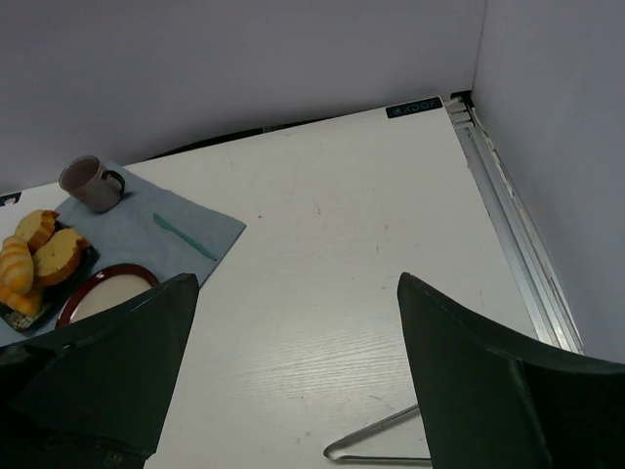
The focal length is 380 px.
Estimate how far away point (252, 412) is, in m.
0.543
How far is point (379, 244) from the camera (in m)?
0.637
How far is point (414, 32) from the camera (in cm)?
66.8
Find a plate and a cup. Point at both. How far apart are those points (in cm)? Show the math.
Plate: pixel (120, 282), depth ≈ 69.6 cm
Cup: pixel (96, 186), depth ≈ 75.3 cm
Gap in the image plane ≈ 20.1 cm
Depth gap = 75.3 - 69.6 = 5.7 cm
Straight-line distance = √(gap in the image plane² + depth gap²) = √(20.1² + 5.7²) = 20.9 cm
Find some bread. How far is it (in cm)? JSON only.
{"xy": [57, 259], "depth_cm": 69.2}
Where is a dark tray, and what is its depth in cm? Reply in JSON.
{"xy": [55, 295], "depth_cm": 69.9}
